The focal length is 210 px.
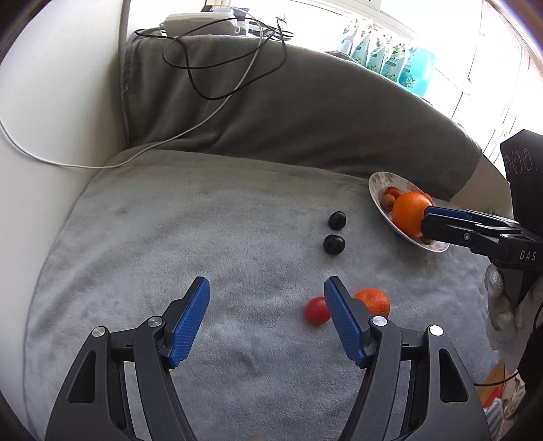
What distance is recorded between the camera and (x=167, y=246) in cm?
19.1

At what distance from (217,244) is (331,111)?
0.271 metres

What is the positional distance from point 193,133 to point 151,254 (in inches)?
8.85

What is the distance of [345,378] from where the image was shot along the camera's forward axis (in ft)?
0.435

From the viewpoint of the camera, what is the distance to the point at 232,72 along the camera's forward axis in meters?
0.240

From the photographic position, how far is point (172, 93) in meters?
0.253

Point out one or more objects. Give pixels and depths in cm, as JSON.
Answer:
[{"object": "tomato", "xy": [316, 310], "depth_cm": 16.2}]

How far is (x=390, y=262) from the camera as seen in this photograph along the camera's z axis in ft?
0.763

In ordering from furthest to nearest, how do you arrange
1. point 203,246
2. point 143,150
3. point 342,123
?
point 342,123, point 143,150, point 203,246

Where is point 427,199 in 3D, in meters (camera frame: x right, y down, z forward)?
(0.222, -0.035, 0.225)

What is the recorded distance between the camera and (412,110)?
27.2 centimetres

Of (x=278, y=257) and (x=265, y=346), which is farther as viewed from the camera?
(x=278, y=257)

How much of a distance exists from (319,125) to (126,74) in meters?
0.330

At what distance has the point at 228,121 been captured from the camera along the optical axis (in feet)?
1.004

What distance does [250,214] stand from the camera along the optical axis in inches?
9.44

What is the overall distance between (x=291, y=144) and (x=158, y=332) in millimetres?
338

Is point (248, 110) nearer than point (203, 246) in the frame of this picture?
No

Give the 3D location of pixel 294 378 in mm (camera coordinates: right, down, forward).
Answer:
(22, 122, 131)
